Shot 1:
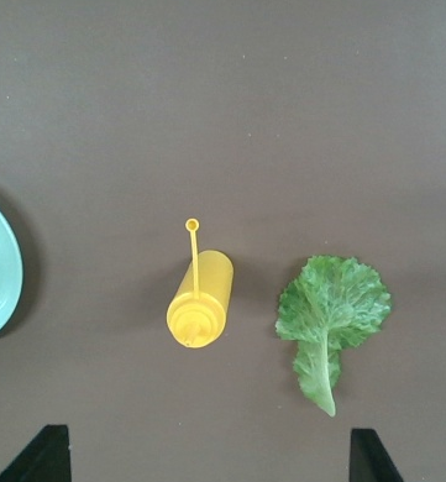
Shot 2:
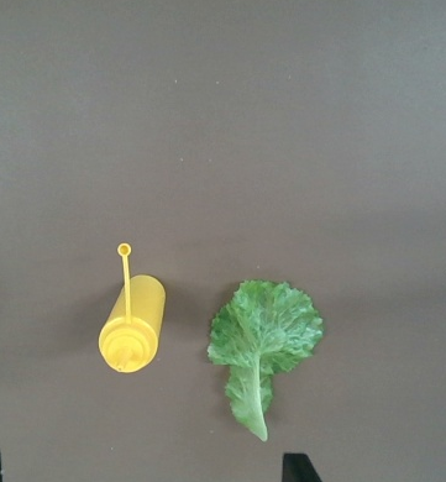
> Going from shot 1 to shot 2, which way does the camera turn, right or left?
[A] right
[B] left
[A] right
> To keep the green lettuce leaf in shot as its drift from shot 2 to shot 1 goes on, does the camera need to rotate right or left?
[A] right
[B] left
[A] right
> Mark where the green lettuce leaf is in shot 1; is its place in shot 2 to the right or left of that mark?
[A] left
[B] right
[A] left
